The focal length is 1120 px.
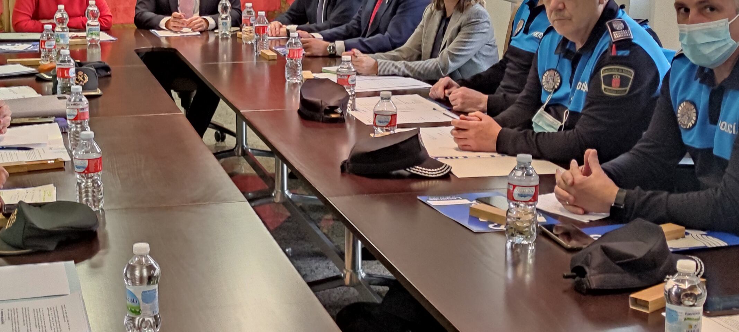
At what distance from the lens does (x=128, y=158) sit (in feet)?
9.66

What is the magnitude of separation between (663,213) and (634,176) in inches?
15.8

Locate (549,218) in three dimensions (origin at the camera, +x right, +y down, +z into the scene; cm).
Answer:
(38, 11, 243)

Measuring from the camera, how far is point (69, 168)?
280 cm

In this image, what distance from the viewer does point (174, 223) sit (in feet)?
7.75

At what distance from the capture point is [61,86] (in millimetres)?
3963

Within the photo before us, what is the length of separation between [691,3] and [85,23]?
13.3 ft

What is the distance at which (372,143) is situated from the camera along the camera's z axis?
2806mm

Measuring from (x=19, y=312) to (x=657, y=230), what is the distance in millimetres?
1129

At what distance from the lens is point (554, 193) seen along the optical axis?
8.68ft

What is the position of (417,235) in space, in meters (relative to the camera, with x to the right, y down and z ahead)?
(0.09, 0.14, 2.31)

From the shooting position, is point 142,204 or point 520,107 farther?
point 520,107

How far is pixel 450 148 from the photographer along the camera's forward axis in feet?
10.1

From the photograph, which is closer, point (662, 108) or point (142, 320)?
point (142, 320)

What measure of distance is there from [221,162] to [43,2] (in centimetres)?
141

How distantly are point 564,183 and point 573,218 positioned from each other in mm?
77

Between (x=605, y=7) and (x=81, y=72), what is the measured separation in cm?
188

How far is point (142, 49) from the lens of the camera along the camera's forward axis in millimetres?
5156

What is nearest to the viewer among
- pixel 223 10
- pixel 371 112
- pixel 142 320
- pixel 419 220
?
pixel 142 320

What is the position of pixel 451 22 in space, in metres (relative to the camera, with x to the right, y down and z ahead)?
(0.34, -0.60, 4.72)

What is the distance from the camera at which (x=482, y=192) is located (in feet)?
8.64

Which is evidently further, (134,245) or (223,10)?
(223,10)

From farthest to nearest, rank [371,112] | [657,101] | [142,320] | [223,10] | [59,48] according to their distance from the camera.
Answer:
1. [223,10]
2. [59,48]
3. [371,112]
4. [657,101]
5. [142,320]
